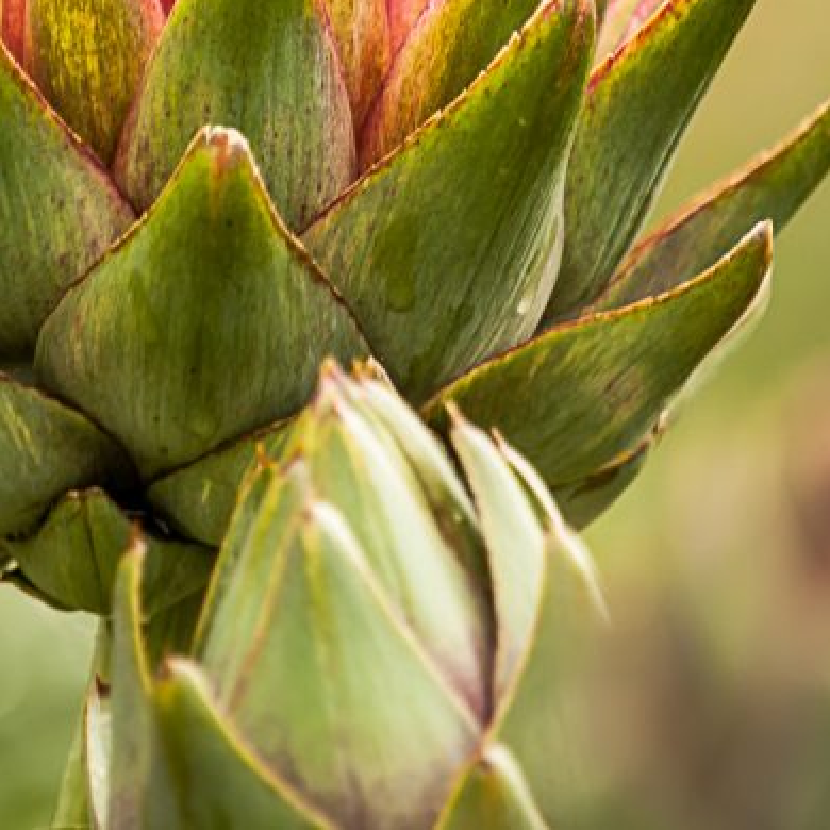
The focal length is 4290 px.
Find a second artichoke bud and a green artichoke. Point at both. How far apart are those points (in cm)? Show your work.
Second artichoke bud: at (345, 637), depth ≈ 33.3 cm
Green artichoke: at (179, 135), depth ≈ 35.3 cm
Difference in the image plane ≈ 4.1 cm
Depth difference = 35.3 − 33.3 = 2.0 cm
Distance = √(difference in the image plane² + depth difference²) = √(4.1² + 2.0²) = 4.6 cm
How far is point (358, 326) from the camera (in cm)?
35.5
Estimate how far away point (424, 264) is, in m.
0.352
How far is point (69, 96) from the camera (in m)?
0.359
